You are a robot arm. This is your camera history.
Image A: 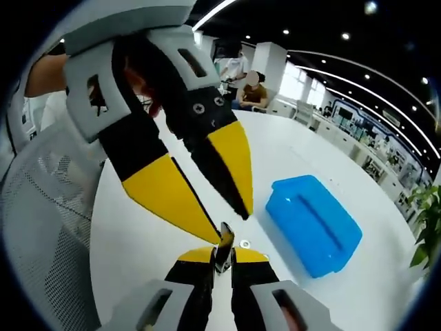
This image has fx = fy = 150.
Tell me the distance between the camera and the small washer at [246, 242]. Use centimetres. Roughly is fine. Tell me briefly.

Approximately 19 centimetres.

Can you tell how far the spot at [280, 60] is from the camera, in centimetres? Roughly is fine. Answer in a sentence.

It's roughly 292 centimetres from the lens.

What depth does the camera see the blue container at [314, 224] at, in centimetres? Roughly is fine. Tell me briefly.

About 22 centimetres from the camera.

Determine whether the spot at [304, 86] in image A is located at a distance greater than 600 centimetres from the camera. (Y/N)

N

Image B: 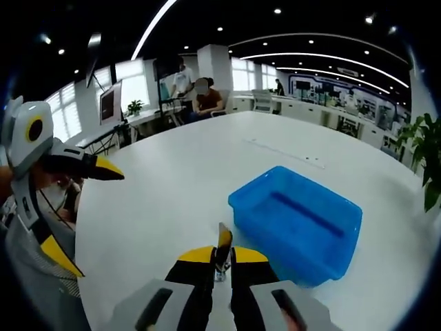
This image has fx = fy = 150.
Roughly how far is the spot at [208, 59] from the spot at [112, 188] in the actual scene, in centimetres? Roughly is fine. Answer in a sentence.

It's about 426 centimetres.

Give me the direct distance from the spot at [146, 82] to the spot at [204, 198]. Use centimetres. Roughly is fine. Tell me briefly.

Looks like 465 centimetres.

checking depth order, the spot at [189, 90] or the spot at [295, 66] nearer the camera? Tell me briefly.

Looks like the spot at [189, 90].

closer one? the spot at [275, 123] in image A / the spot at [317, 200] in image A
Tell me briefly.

The spot at [317, 200] in image A, it seems.

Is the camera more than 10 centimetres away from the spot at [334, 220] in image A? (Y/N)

Y

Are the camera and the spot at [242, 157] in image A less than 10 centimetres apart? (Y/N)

Y

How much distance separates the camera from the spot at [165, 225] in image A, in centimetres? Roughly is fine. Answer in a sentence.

I'd say 19 centimetres.

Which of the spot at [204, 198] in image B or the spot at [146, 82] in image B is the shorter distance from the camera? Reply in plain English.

The spot at [204, 198] in image B, by the look of it.

